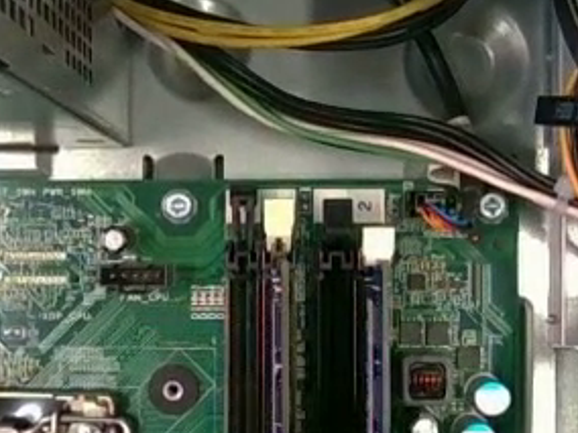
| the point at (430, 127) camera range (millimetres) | 187 |
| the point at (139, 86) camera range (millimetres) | 199 |
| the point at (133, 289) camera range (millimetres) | 187 |
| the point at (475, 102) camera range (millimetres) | 198 |
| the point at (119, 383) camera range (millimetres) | 186 |
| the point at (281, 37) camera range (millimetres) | 167 |
